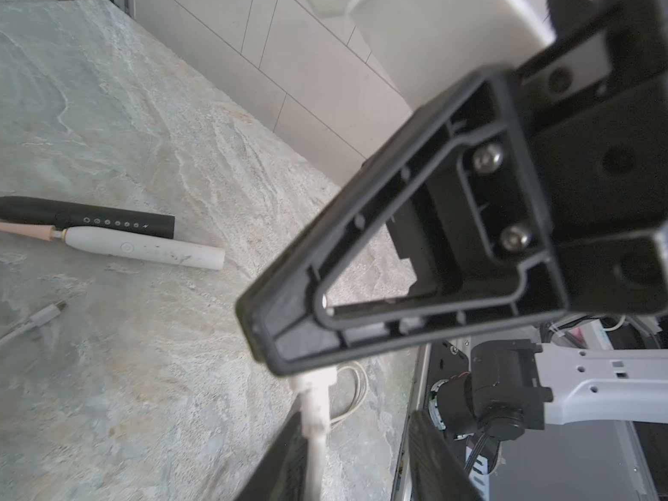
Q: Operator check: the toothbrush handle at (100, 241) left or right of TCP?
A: left
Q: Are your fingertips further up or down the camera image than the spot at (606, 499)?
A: up
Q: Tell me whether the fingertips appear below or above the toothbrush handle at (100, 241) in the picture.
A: below
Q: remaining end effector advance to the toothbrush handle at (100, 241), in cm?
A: 18.3
